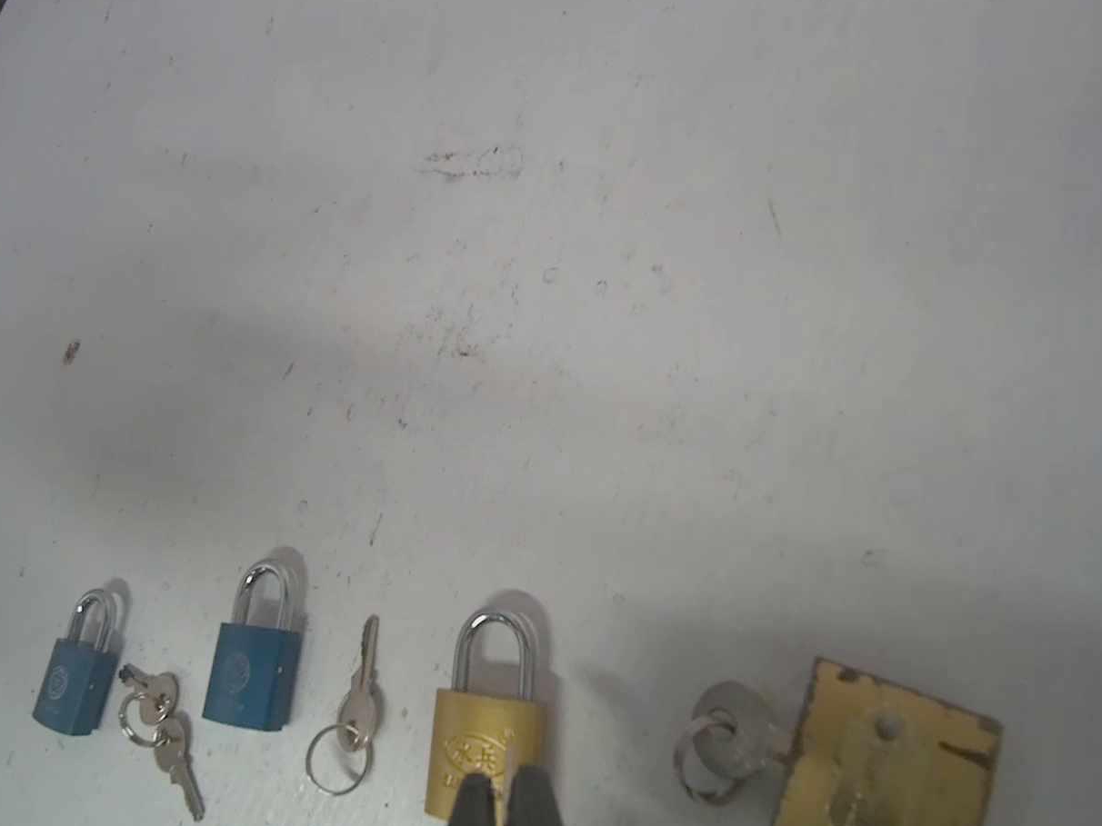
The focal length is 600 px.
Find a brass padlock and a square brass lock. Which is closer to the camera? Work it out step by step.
Brass padlock: at (487, 735), depth ≈ 12.7 cm
Square brass lock: at (881, 811), depth ≈ 9.4 cm
Compare the depths: 9.4 < 12.7
Closer to the camera: square brass lock
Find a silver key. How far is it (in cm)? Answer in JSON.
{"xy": [360, 712], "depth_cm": 15.1}
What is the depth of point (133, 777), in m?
0.184
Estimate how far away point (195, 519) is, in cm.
20.3
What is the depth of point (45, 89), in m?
0.383
